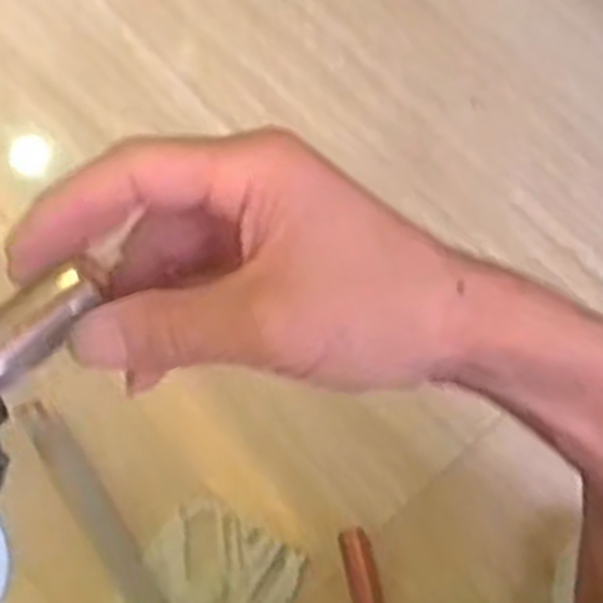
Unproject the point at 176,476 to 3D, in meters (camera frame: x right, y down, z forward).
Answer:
(-0.095, 0.135, 0.841)

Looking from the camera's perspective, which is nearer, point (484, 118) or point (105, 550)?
point (105, 550)

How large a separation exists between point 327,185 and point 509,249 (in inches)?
25.46

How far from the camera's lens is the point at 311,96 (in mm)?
1010

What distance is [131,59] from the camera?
1.029m

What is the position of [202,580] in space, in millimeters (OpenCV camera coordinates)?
(-72, 208, 813)

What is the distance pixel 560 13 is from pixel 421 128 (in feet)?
0.649

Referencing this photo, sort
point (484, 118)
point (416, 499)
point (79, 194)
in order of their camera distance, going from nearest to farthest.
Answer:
point (79, 194) → point (416, 499) → point (484, 118)

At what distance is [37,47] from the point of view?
3.375 feet

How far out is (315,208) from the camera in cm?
31.7

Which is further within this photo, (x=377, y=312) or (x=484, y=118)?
(x=484, y=118)

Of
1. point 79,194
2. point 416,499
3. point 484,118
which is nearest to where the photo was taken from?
point 79,194

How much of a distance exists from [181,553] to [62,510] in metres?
0.096

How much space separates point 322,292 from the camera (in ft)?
1.046

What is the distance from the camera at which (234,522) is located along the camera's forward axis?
0.831m

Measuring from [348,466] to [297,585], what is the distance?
9.6cm

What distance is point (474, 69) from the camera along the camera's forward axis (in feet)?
3.273

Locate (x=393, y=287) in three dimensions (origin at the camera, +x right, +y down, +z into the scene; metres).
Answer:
(0.028, -0.004, 0.322)

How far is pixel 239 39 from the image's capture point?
3.407 feet

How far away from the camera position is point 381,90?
1003mm

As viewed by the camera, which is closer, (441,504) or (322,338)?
(322,338)

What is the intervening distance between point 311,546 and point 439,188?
1.129ft

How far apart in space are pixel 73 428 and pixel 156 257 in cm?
51.2
